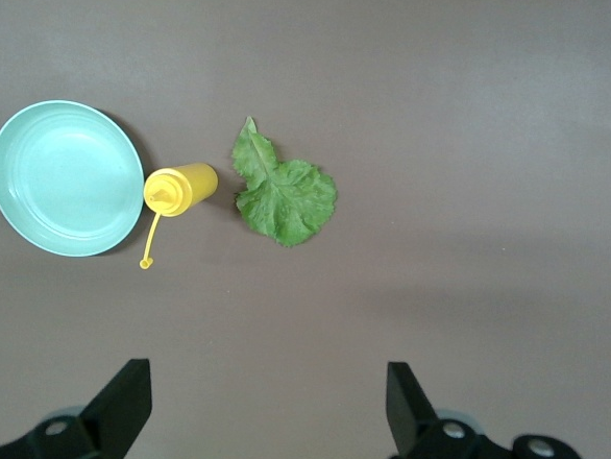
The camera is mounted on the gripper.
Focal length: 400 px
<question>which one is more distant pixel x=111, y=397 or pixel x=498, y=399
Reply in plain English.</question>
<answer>Pixel x=498, y=399 sits farther back.</answer>
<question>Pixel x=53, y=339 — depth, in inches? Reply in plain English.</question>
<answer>22.9 inches.</answer>
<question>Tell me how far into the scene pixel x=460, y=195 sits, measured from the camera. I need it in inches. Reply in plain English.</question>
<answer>Looks like 20.8 inches.</answer>
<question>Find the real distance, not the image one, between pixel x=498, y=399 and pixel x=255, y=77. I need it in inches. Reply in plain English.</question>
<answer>Roughly 22.3 inches in a straight line.</answer>
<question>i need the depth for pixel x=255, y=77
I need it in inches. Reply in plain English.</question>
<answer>About 19.6 inches from the camera.</answer>
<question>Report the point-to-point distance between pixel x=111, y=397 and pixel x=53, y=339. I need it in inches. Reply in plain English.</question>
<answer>Roughly 22.3 inches in a straight line.</answer>
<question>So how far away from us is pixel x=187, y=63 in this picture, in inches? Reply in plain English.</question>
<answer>Looks like 19.5 inches.</answer>
